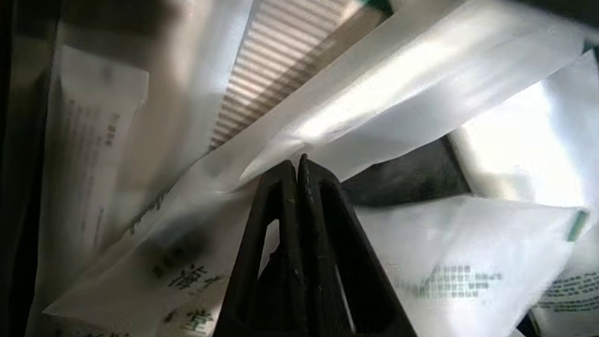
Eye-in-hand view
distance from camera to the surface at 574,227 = 6 inches
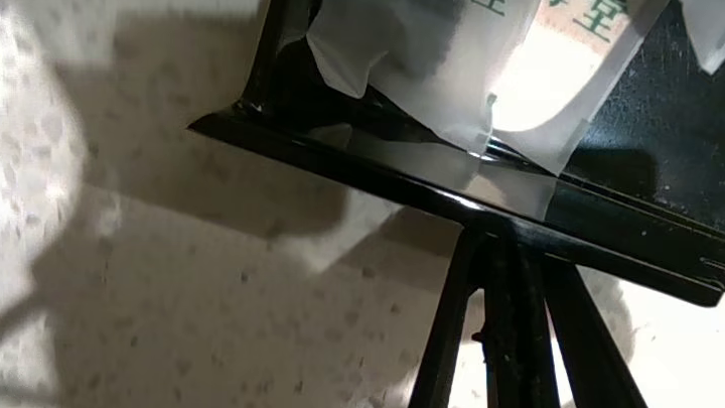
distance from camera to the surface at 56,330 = 7 inches
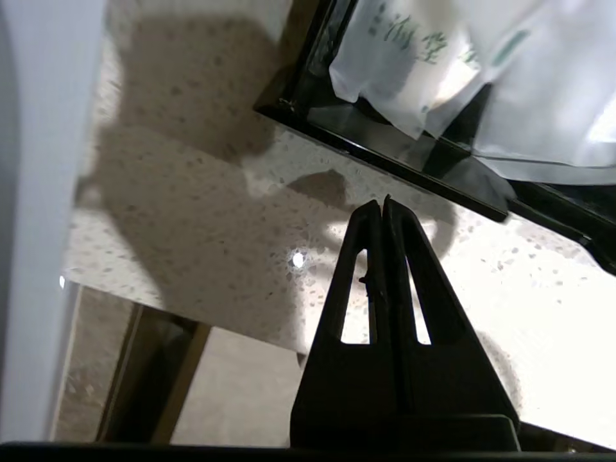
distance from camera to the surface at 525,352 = 9 inches
